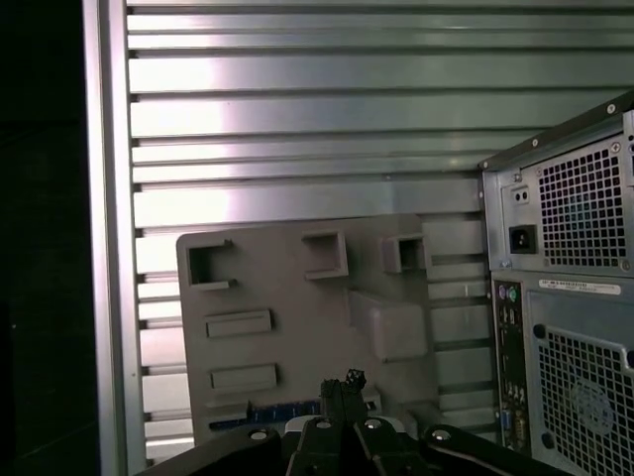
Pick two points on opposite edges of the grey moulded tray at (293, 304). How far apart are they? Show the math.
Physical span: about 15.3 cm
Edge pixels: (297, 223), (315, 399)
Apparent span = sqrt((315 - 297)^2 + (399 - 223)^2) = 177 px
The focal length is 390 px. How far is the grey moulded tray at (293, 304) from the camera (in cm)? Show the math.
Depth = focal length * physical span / apparent span = 390 * 15.3 / 177 = 33.7 cm
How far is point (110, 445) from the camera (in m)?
0.329
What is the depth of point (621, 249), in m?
0.234
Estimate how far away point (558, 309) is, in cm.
27.1
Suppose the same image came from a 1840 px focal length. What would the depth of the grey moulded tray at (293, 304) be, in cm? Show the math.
Depth = focal length * physical span / apparent span = 1840 * 15.3 / 177 = 159.1 cm
